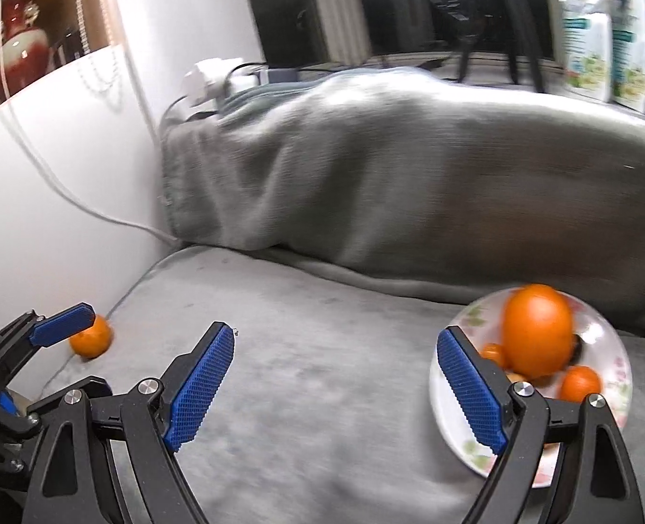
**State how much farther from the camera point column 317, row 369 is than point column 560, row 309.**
9.6 cm.

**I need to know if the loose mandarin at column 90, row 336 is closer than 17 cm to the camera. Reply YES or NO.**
NO.

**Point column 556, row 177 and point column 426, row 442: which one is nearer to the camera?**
Point column 556, row 177.

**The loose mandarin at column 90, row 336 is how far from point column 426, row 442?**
41.9 cm.

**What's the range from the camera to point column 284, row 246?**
37.9 cm.

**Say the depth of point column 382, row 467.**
17.2 cm.

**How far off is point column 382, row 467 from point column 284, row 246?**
28.5 cm.

